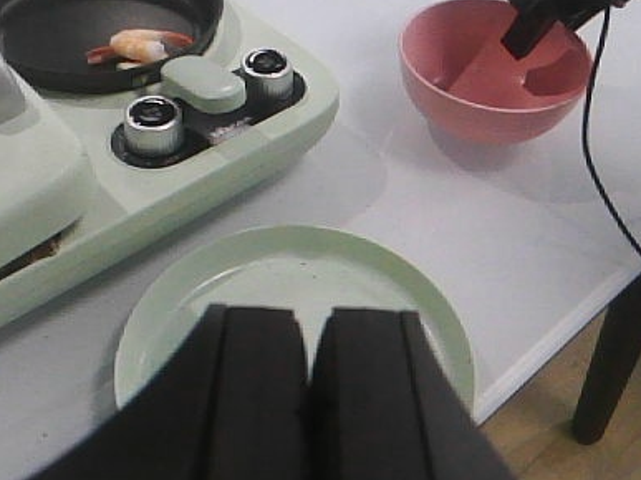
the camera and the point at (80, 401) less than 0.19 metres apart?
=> nope
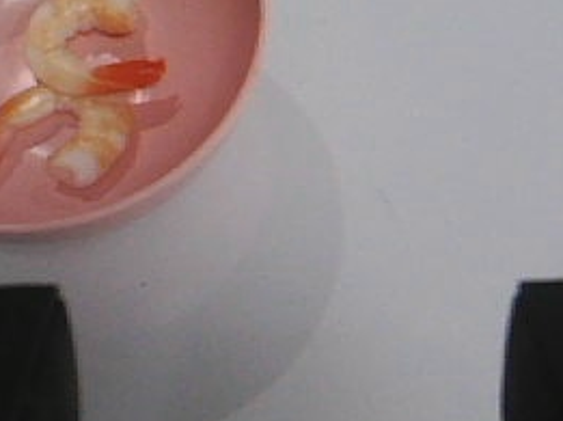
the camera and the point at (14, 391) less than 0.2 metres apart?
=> yep
